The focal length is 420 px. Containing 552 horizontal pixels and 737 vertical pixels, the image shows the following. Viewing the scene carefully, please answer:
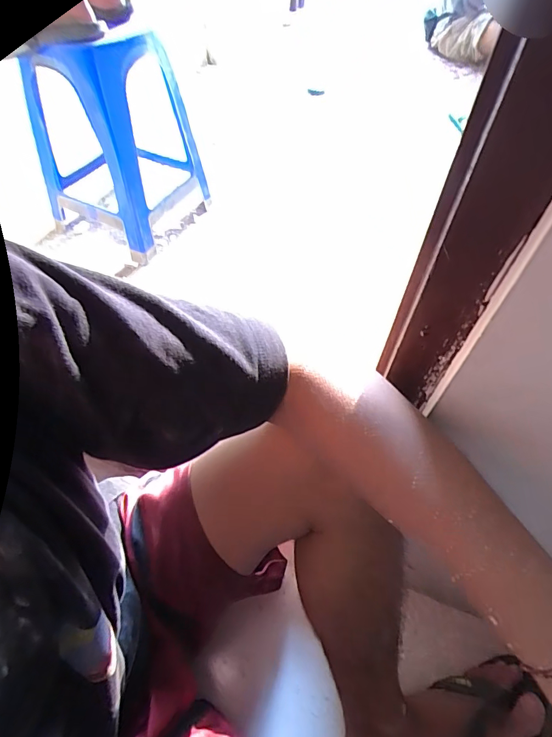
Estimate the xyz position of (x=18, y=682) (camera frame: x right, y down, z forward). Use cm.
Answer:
(-13.6, 16.6, 22.1)

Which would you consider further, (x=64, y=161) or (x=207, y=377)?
(x=64, y=161)

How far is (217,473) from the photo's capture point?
0.378m

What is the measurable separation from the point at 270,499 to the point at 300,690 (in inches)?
14.45

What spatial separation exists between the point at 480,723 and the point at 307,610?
0.282m

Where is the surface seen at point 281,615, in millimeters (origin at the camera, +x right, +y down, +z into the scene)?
(7, 352, 596)

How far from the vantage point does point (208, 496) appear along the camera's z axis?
15.48 inches

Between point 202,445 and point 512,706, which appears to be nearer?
point 202,445

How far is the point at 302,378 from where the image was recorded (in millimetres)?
261

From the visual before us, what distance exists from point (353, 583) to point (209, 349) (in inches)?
10.37

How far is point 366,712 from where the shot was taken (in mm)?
425

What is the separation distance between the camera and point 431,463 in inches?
9.58

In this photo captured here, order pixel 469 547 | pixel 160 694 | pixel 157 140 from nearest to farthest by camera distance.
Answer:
pixel 469 547, pixel 160 694, pixel 157 140

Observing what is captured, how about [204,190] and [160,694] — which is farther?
[204,190]

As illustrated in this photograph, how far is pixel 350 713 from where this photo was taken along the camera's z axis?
1.424 ft

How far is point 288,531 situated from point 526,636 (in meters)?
0.198

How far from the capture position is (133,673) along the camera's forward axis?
416 mm

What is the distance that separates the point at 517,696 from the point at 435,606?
0.145 m

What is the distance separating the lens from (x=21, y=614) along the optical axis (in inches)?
8.82

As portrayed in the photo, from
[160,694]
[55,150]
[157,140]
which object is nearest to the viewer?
[160,694]

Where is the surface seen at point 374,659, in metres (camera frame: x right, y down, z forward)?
(0.095, 0.282, 0.404)

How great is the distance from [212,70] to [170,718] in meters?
2.648

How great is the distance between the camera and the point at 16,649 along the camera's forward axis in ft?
0.727
